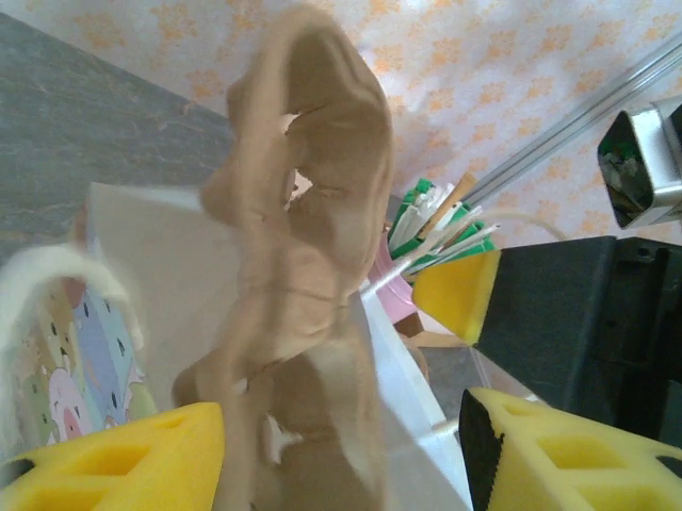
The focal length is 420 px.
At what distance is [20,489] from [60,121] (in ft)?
1.715

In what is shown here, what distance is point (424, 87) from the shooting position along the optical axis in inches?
28.15

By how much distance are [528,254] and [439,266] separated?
0.101 feet

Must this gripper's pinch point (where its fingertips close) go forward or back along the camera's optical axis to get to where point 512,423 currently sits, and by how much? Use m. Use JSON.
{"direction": "back", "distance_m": 0.020}

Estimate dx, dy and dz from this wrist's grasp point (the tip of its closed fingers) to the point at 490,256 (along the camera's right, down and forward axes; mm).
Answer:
(52, -35, 50)

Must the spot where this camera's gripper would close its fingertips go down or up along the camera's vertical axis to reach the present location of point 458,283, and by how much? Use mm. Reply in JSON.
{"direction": "up", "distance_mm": 25}

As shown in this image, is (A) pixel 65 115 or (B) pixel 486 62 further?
(B) pixel 486 62

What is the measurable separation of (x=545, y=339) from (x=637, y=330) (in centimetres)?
2.8

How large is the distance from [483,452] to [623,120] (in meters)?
0.150

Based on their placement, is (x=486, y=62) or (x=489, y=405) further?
(x=486, y=62)

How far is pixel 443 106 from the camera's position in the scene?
76.1 centimetres

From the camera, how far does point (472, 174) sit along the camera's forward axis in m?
0.941

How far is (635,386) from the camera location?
127mm

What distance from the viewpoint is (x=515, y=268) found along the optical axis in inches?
5.53

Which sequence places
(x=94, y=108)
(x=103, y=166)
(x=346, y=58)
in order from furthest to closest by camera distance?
(x=94, y=108) → (x=103, y=166) → (x=346, y=58)

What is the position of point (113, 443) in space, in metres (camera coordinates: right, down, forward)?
(-0.038, 0.032, 0.071)

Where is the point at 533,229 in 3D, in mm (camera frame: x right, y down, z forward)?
(412, -57, 870)

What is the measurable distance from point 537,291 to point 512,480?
83 mm

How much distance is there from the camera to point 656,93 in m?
0.745

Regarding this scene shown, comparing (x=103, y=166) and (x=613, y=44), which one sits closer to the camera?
(x=103, y=166)

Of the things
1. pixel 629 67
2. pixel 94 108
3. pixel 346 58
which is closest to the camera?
pixel 346 58

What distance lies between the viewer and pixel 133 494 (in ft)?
0.187

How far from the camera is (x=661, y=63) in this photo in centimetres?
73.6

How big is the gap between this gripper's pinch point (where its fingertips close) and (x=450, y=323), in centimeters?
6.7

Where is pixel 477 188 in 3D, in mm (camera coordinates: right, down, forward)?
(329, -156, 967)

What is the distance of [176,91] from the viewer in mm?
627

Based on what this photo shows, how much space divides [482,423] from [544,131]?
0.934m
